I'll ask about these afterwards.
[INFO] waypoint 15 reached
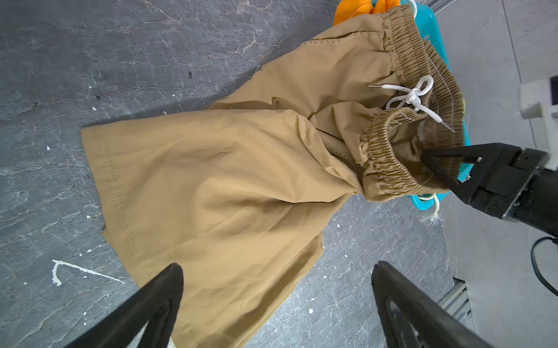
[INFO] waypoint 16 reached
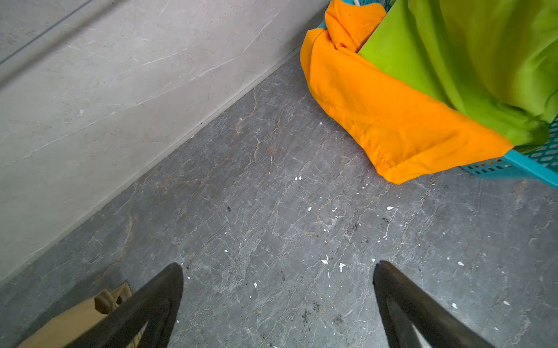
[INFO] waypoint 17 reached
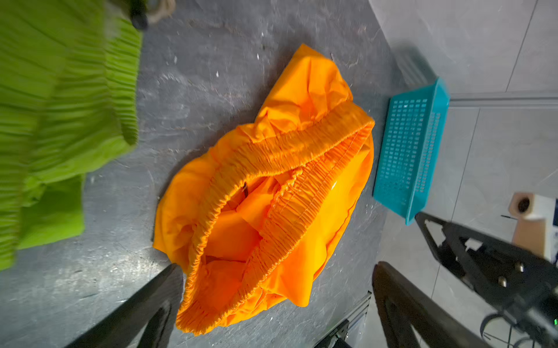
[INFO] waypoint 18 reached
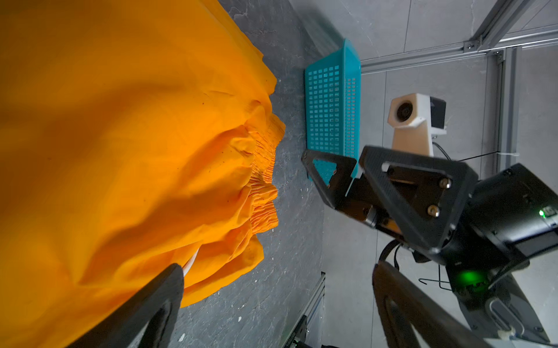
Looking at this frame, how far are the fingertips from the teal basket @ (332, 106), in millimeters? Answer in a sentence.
Distance is 412 millimetres.
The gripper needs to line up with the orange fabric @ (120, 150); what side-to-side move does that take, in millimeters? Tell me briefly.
Around 102 millimetres left.
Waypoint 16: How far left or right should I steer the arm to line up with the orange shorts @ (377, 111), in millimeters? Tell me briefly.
Close to 138 millimetres right.
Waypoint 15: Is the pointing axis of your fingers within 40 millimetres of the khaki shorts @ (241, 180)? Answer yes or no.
no
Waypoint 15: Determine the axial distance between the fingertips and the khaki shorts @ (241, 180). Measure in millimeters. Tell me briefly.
166 millimetres forward.
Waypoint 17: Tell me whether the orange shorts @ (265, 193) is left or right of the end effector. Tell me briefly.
Left.
